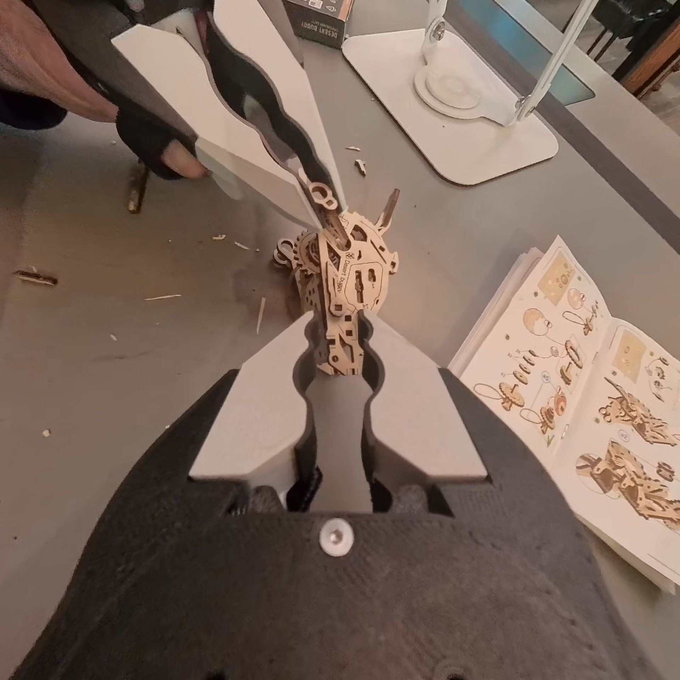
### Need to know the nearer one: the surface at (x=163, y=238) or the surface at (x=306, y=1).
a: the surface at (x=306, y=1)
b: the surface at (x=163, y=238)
b

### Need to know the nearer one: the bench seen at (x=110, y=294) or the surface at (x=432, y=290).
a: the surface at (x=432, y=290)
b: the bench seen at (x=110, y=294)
b

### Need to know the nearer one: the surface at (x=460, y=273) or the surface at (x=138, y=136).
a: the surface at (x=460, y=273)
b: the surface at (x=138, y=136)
b

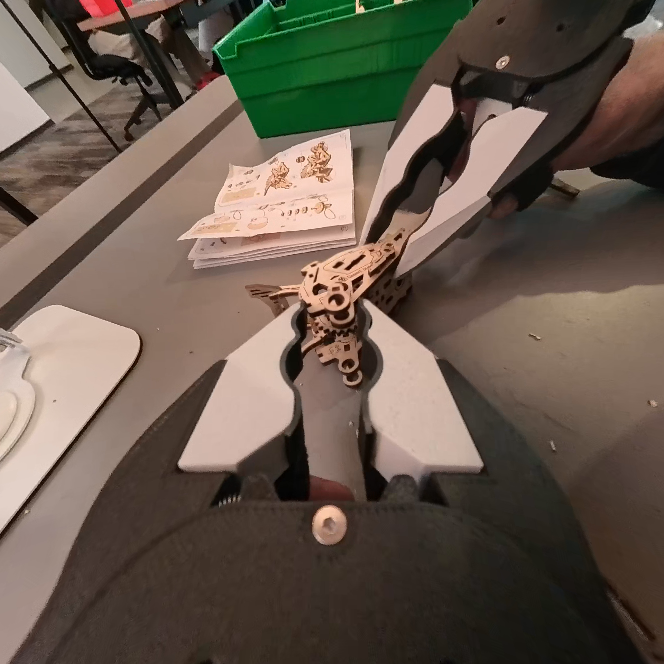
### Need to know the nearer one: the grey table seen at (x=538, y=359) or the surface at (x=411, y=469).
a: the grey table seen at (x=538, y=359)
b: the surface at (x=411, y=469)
b

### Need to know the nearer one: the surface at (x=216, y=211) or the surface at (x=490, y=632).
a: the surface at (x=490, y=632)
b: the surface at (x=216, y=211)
a

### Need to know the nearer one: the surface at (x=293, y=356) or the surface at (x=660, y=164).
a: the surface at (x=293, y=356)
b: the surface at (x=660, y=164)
a

